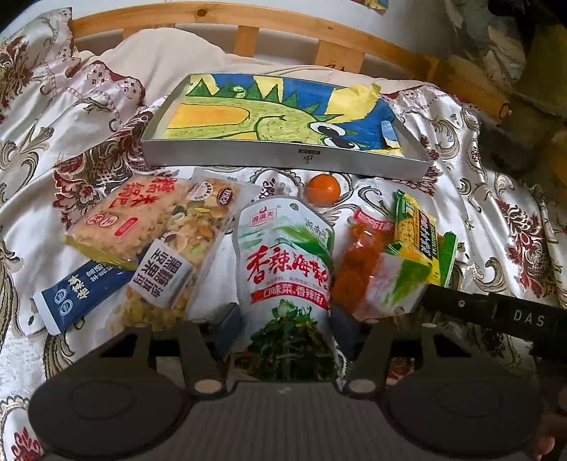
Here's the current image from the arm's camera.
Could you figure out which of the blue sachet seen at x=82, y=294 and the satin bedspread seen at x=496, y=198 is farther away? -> The satin bedspread
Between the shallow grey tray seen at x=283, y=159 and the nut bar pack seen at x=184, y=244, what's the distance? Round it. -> 17 cm
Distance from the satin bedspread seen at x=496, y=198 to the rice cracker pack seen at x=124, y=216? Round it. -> 49 cm
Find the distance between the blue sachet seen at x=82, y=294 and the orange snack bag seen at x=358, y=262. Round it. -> 19 cm
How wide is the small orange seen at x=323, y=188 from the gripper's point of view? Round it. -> 3 cm
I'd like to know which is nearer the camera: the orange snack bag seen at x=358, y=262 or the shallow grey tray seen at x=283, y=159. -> The orange snack bag
